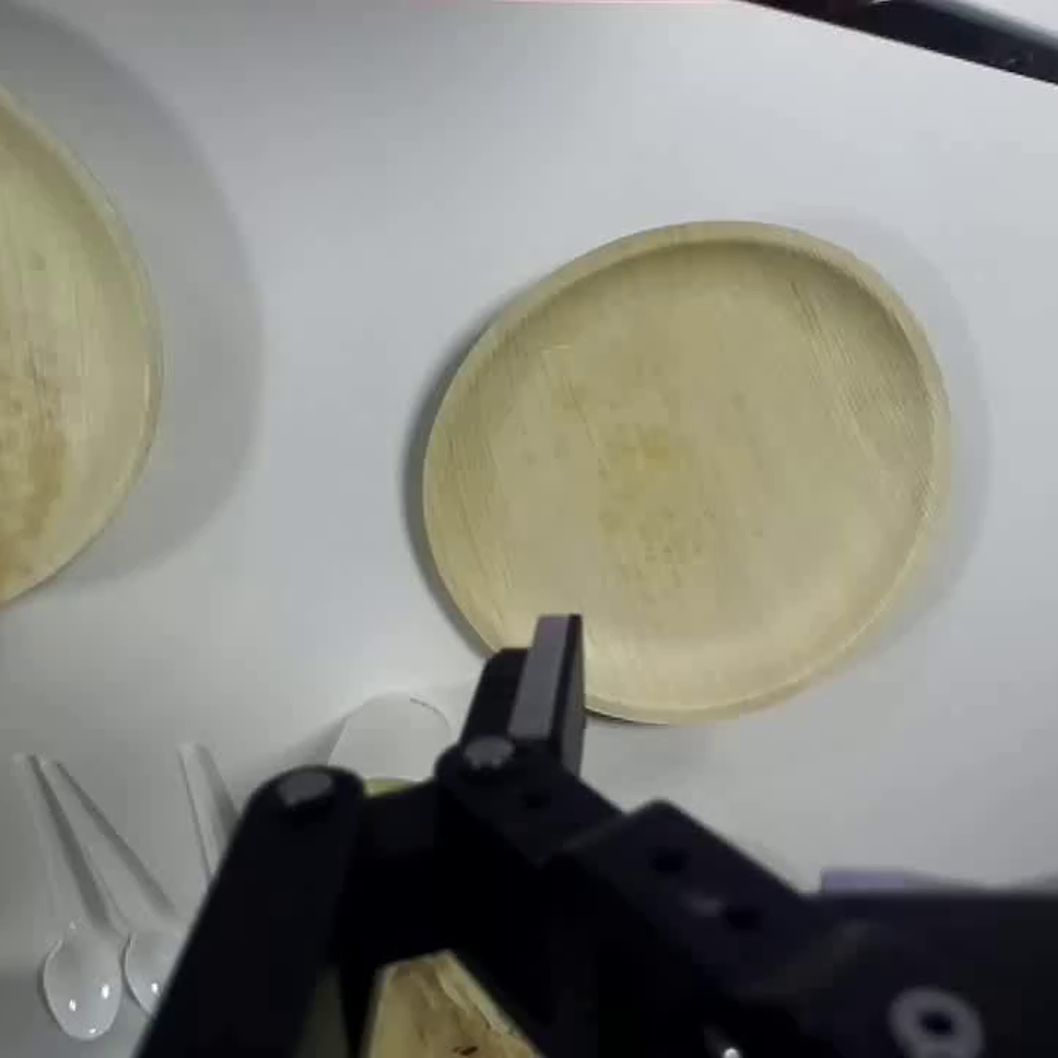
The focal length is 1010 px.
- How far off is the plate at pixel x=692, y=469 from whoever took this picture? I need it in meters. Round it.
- around 0.49 m
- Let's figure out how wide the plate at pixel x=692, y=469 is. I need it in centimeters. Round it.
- around 26 cm
